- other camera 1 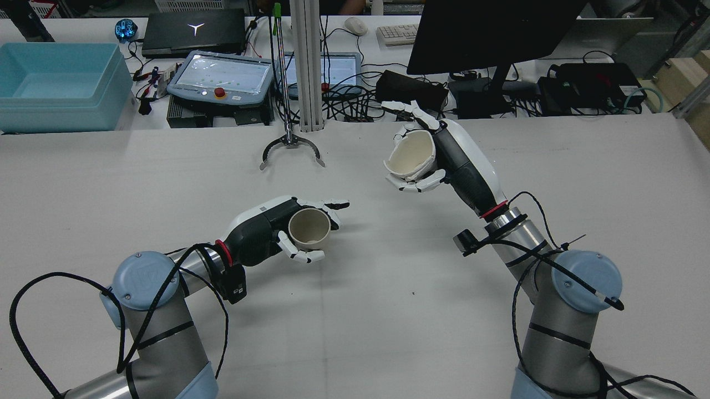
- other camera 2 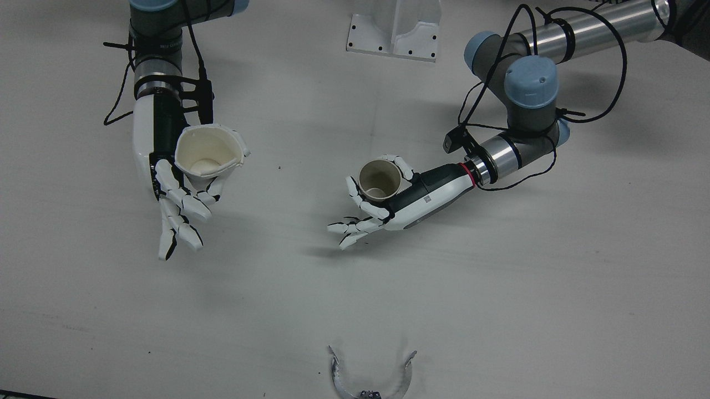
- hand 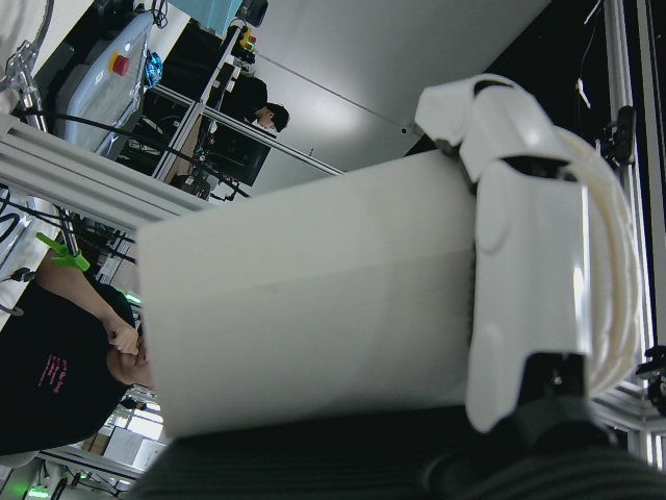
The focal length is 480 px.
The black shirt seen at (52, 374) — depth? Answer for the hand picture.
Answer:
125.1 centimeters
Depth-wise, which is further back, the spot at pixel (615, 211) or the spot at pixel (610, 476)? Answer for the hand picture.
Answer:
the spot at pixel (615, 211)
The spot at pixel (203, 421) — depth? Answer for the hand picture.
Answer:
11.7 centimeters
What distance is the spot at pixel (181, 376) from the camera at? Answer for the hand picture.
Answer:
11.3 centimeters
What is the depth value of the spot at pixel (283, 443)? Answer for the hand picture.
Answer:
11.5 centimeters
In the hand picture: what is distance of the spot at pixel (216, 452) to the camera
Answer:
11.2 centimeters
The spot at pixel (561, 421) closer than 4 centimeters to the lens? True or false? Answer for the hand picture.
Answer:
false
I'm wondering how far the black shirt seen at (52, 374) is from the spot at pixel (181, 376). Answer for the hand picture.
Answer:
136.5 centimeters
